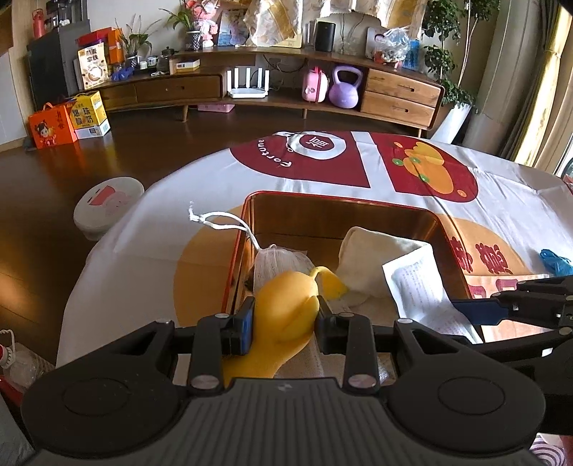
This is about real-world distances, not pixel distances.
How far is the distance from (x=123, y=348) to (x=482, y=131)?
7.006 feet

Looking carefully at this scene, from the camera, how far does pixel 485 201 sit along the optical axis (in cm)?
38.0

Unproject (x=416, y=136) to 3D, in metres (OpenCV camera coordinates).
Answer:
(0.904, -0.704, 1.586)

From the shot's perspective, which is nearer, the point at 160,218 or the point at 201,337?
the point at 201,337

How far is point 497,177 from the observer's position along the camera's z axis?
0.452 metres

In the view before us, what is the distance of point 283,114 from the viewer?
5.527 feet

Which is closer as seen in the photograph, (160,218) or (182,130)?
(160,218)

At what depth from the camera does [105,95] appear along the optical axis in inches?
52.23

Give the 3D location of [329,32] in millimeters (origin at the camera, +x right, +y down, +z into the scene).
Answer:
(286, -1301, 1302)

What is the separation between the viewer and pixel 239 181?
34.6 cm

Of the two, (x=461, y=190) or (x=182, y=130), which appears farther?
(x=182, y=130)

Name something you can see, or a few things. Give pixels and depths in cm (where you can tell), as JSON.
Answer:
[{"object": "yellow soft toy", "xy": [286, 297], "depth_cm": 12.6}, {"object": "round white stool", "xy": [107, 204], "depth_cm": 74.4}, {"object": "red-rimmed tin box", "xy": [322, 198], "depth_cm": 23.6}, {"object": "printed tablecloth", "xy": [215, 171], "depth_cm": 35.9}, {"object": "white mesh drawstring bag", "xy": [283, 258]}, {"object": "long wooden cabinet", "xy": [286, 93], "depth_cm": 157.4}]

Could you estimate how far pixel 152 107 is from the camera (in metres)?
1.634

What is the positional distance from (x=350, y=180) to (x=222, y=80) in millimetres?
1395

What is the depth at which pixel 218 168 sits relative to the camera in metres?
0.365

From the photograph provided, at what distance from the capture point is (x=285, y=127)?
5.105 feet

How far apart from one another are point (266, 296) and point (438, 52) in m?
1.970

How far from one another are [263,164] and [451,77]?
179.4cm
